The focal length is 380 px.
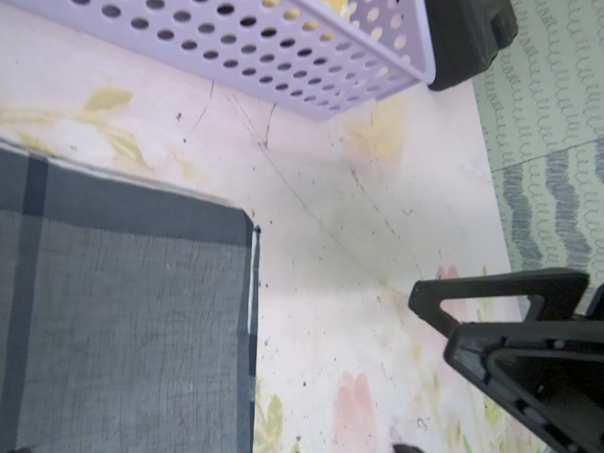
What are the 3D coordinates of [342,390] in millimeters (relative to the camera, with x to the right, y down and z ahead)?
(27, 111, 276)

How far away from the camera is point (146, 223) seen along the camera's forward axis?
0.550 feet

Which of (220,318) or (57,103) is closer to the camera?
(57,103)

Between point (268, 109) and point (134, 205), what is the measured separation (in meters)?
0.14

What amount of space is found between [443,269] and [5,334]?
41.5 cm

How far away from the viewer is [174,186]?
199 millimetres

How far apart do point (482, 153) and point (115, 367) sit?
606 mm

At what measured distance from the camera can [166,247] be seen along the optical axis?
17.4 centimetres

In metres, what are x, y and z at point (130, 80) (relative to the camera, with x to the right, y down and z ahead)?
(-0.092, -0.073, 0.191)

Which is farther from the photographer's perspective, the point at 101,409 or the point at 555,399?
the point at 555,399

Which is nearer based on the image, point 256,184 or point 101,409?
point 101,409

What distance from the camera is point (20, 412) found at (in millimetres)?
111

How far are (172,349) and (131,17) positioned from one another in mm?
148

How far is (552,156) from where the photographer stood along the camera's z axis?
0.67m

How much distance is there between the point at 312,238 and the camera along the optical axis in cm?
28.4

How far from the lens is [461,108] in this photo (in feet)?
1.96

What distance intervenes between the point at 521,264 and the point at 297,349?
1.810 ft

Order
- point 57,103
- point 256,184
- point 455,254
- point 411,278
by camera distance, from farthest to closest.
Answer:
1. point 455,254
2. point 411,278
3. point 256,184
4. point 57,103

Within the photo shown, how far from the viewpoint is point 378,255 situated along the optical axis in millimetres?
351

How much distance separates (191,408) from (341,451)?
13.5 centimetres

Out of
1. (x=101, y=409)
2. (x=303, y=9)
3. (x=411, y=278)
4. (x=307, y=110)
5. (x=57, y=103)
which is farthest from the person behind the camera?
(x=411, y=278)

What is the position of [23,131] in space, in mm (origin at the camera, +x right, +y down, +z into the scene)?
(-120, -39, 144)

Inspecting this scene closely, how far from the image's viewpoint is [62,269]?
0.14m
